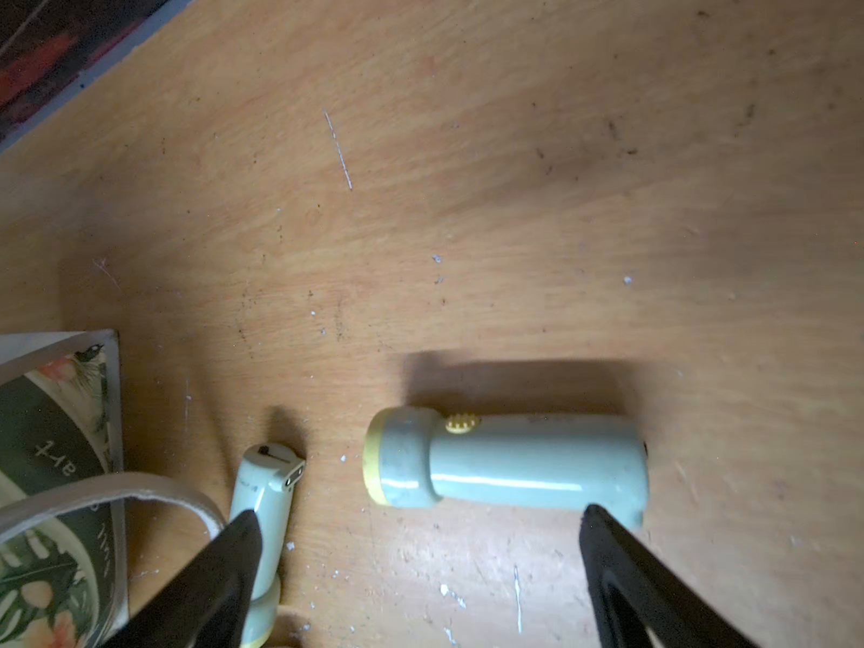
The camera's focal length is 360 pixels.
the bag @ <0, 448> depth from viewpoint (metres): 0.229
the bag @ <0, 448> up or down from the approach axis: down
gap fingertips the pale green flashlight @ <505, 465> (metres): 0.065
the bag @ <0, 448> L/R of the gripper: left
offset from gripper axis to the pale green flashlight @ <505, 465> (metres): right: 0.035, down: 0.028
